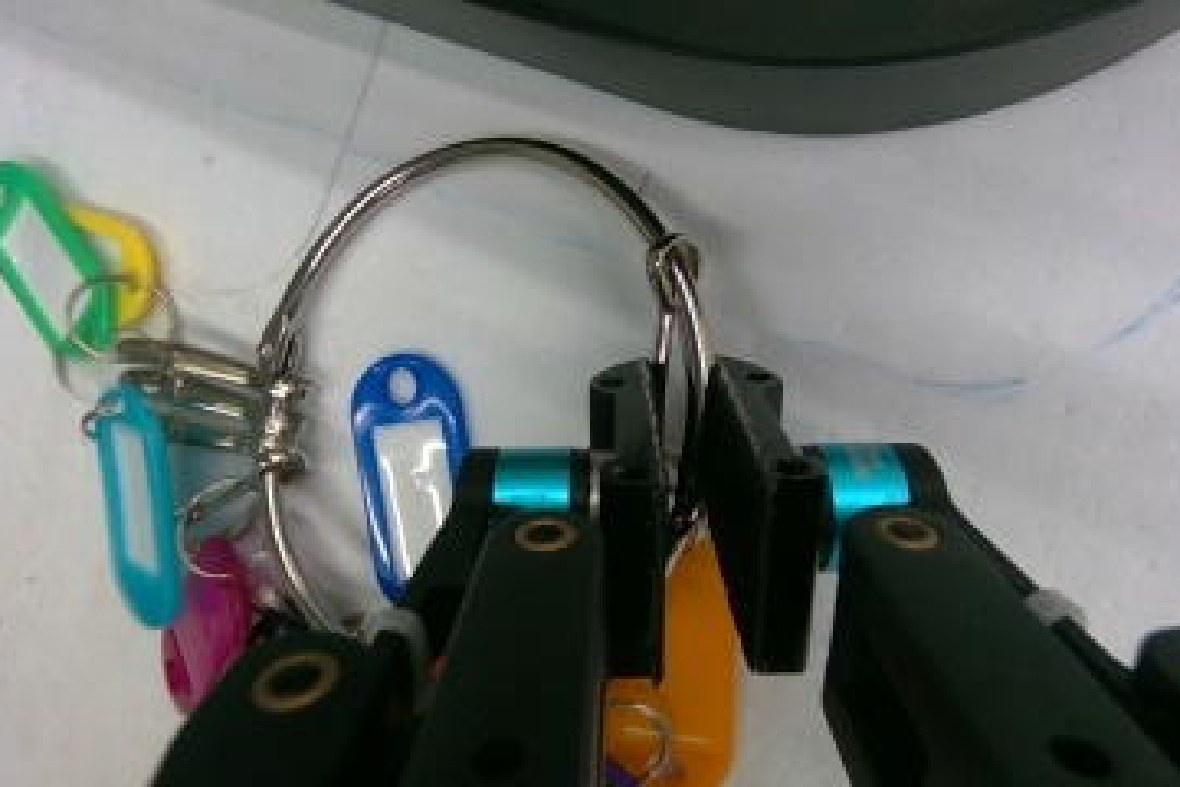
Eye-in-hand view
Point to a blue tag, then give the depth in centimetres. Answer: (404, 457), 13.1 cm
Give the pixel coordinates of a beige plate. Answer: I'd need a view that shows the beige plate, and this one doesn't.
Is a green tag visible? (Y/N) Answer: Y
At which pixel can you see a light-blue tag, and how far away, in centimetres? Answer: (139, 493), 13.8 cm
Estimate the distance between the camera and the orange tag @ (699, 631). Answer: About 10.8 cm from the camera.
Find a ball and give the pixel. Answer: I don't see the ball anywhere in the frame.
